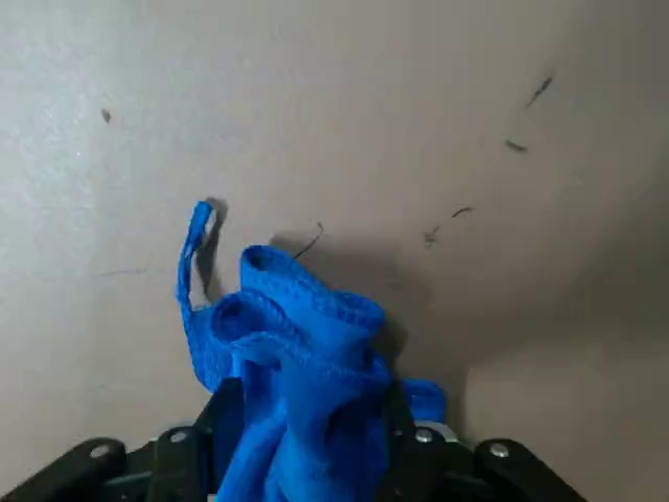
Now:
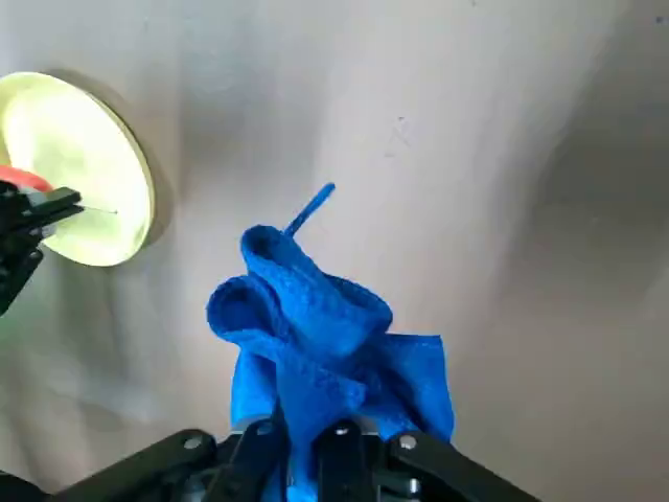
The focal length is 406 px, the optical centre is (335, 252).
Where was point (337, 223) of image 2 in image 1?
out of view
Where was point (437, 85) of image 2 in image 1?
out of view
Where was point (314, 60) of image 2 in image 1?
out of view
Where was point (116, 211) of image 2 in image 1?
out of view
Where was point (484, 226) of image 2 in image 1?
[25, 305]
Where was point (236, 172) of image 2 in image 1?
out of view
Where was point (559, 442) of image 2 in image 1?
out of view
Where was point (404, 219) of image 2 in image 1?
out of view
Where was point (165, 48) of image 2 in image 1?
out of view
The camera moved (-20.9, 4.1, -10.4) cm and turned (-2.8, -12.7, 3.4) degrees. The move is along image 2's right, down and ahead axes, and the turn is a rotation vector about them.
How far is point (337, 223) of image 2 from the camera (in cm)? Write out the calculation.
Same point in image 1: out of view, so can't triangulate
Depth by eye ≈ 34.2 cm
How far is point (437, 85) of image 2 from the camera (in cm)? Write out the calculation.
Same point in image 1: out of view, so can't triangulate
Depth by eye ≈ 27.6 cm
